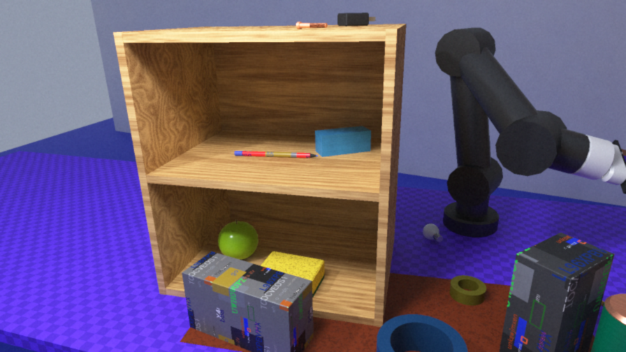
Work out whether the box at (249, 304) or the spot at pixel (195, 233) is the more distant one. spot at pixel (195, 233)
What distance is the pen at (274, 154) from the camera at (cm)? 69.0
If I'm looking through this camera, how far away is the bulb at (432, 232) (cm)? 83.9
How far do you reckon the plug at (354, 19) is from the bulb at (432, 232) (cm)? 43.9
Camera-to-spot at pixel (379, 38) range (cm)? 48.2
